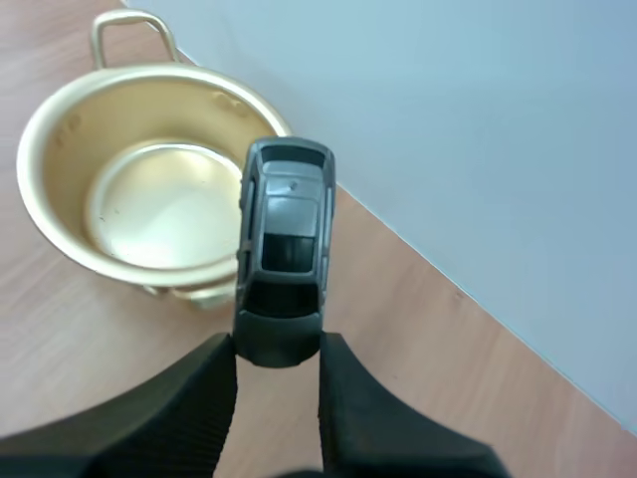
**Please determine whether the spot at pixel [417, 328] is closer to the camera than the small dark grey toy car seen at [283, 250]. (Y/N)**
N

